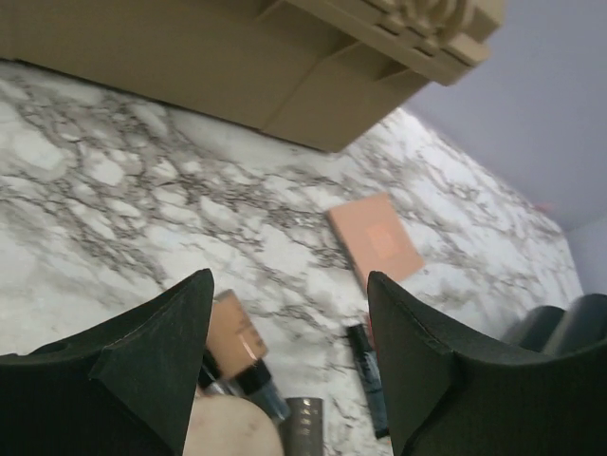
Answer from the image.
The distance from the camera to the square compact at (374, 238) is 40.5cm.
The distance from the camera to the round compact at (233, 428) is 23.0cm.
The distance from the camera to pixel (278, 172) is 38.1cm.
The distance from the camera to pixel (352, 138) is 40.4cm.
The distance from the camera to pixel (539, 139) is 63.1cm.
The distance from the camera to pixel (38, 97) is 27.1cm.
